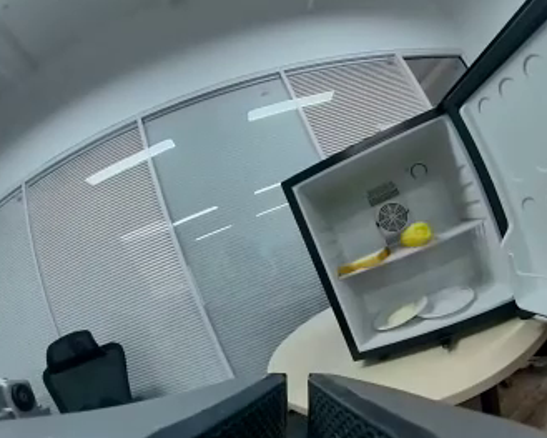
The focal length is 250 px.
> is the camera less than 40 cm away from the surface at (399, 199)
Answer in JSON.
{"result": false}
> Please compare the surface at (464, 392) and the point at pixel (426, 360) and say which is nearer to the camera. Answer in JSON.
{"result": "surface at (464, 392)"}
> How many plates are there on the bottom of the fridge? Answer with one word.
Two
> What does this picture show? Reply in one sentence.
A tilted view of an office with an open mini fridge holding a few items on a pale round table, in front of glass partitions with blinds and a black office chair.
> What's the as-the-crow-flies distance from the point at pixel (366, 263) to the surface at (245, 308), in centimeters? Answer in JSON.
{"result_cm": 110}
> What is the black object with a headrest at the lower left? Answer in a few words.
An office chair
